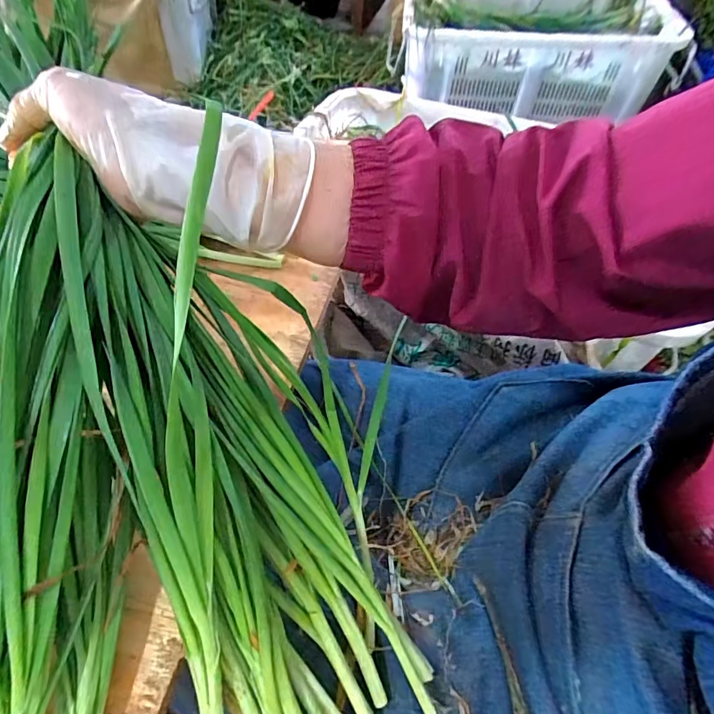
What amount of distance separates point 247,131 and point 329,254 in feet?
0.252

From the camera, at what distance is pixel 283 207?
0.810 feet

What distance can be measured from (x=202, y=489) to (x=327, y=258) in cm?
14.6

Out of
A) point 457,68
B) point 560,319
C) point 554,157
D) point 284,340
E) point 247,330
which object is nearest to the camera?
point 554,157

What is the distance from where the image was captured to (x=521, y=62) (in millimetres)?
1139

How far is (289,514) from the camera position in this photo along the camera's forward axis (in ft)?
0.804

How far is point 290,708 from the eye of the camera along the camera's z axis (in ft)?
0.678

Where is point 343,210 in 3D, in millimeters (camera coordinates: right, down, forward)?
(-8, -80, 258)

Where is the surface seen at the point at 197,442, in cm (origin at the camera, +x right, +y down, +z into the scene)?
(-8.2, 4.3, 22.5)

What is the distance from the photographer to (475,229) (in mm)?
252

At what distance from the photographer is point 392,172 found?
25.1 centimetres

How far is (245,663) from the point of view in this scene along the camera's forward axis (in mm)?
206

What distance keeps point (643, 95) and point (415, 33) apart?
21.97 inches

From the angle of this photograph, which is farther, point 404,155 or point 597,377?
point 597,377

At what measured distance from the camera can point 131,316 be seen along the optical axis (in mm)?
226

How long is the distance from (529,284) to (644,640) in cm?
18.2

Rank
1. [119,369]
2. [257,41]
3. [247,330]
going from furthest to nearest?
[257,41]
[247,330]
[119,369]

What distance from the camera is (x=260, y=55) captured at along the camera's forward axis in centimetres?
143.7

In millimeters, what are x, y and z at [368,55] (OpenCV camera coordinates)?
(27, -914, 1459)

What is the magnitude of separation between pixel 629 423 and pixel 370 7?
2224 mm

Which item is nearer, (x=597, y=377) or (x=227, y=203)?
(x=227, y=203)

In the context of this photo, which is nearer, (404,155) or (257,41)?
(404,155)

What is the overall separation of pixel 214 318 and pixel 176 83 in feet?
5.121
